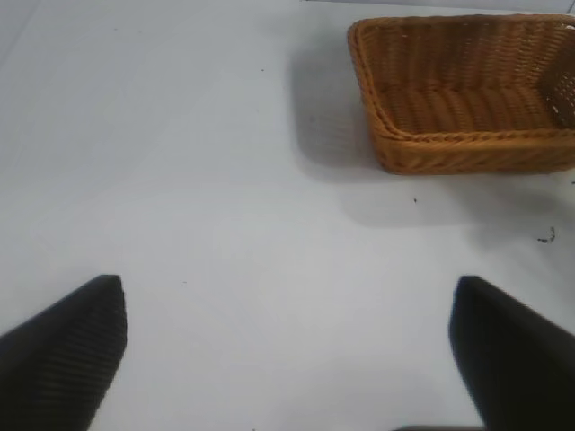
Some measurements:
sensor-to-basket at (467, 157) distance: 15.7 inches.
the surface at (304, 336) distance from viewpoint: 13.4 inches.
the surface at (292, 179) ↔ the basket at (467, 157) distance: 6.1 inches.
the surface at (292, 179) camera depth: 16.9 inches.
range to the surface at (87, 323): 4.0 inches.
